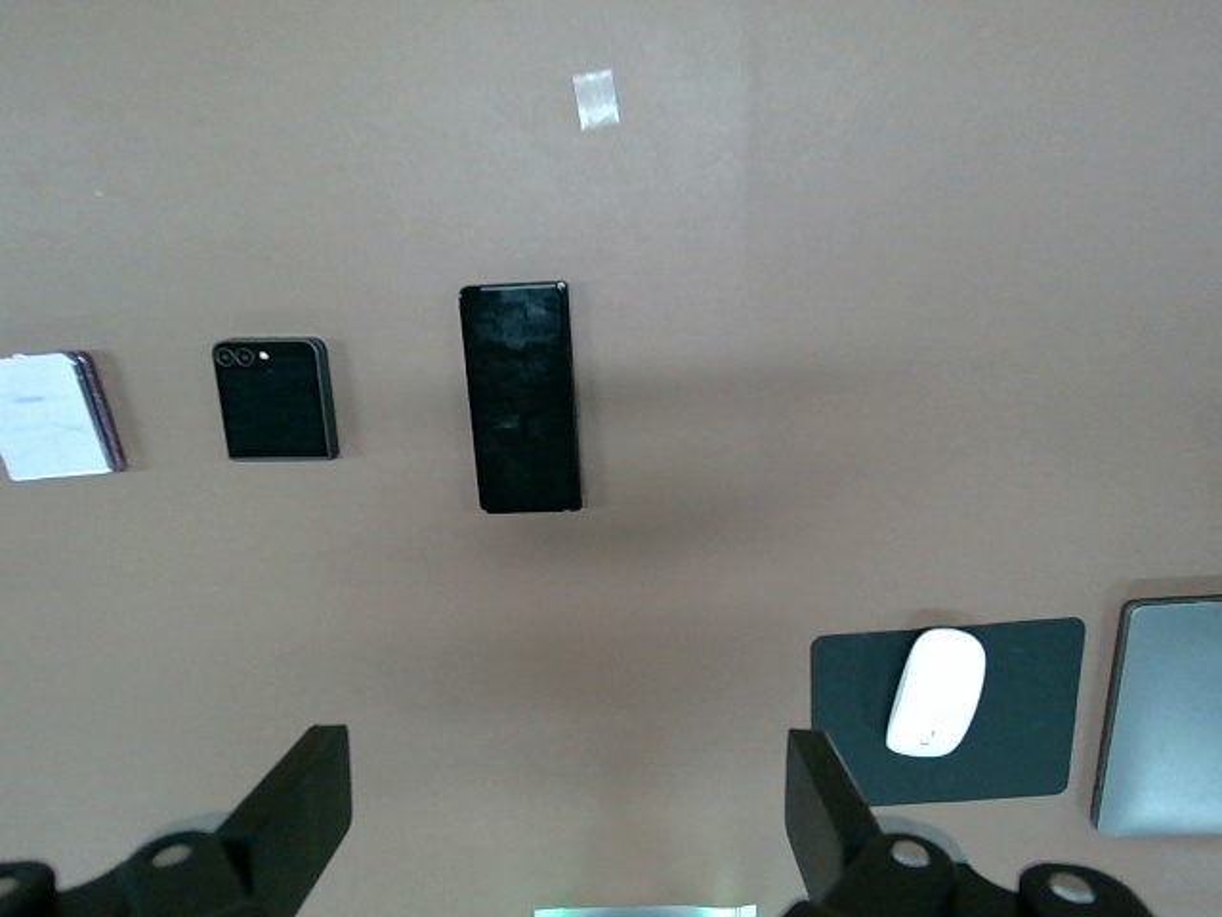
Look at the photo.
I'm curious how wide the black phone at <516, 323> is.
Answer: Around 7.1 centimeters.
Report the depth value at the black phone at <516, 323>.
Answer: Around 48.4 centimeters.
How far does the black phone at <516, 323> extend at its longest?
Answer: Around 15.6 centimeters.
